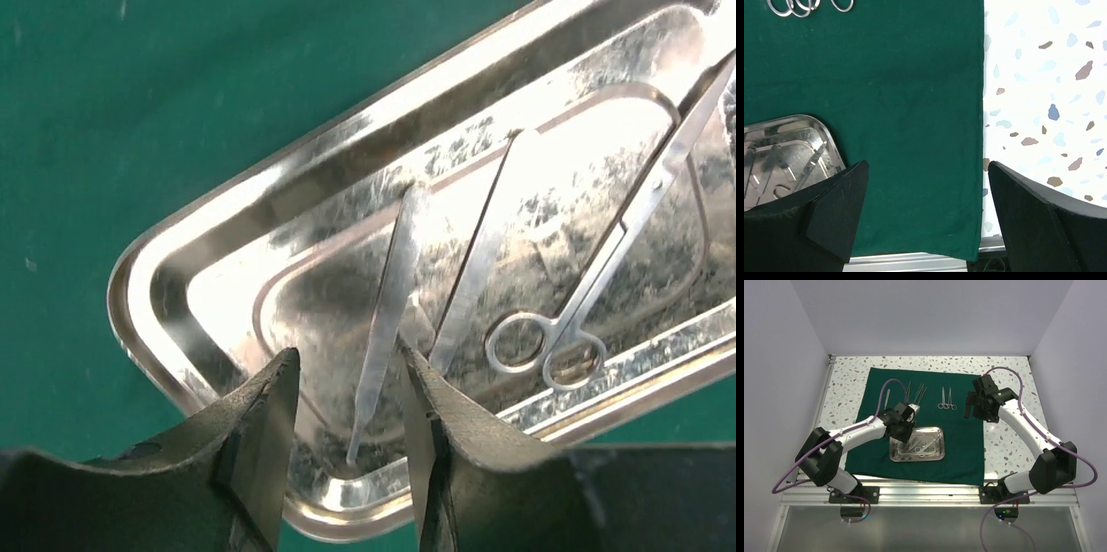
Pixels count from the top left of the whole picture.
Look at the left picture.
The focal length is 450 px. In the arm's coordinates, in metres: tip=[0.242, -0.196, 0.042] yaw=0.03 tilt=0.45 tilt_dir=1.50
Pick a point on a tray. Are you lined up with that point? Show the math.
Tray: at (149, 345)
Going straight down, the gripper lands at: (349, 317)
Gap right in the image ≈ -0.076 m
Gap up in the image ≈ -0.009 m
Image right, in the arm's axes = (cos(yaw), sin(yaw)) = (cos(0.03), sin(0.03)) = (1.000, 0.030)
Image up, in the arm's axes = (-sin(yaw), cos(yaw)) = (-0.030, 1.000)
Move = gap right * image right + gap up * image up = -0.076 * (1.000, 0.030) + (-0.009) * (-0.030, 1.000) = (-0.076, -0.011) m
Goal = tip + move = (0.242, -0.196) + (-0.076, -0.011) = (0.166, -0.207) m
Distance to move = sqrt((-0.076)^2 + (-0.011)^2) = 0.077 m
Lined up (within 0.02 m)? 0.077 >= 0.02, so no
